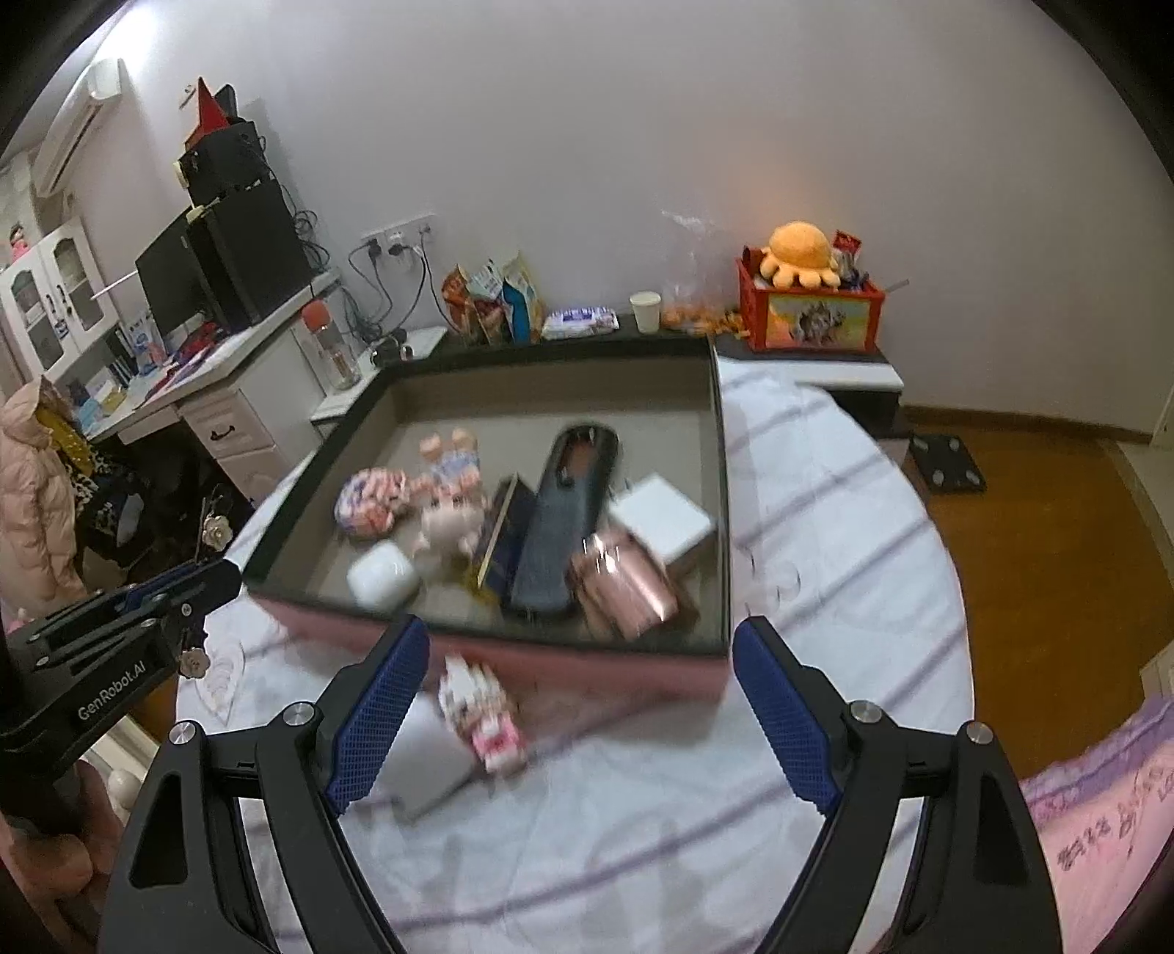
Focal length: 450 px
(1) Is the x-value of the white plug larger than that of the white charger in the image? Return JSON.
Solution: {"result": "no"}
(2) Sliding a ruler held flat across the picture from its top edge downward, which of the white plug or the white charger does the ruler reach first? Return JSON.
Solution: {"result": "the white charger"}
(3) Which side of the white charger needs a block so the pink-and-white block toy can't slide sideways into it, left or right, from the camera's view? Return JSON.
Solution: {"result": "left"}
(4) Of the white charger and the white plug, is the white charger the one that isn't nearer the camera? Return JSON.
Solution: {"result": "yes"}
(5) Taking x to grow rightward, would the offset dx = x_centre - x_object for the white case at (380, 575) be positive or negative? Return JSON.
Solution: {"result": "positive"}
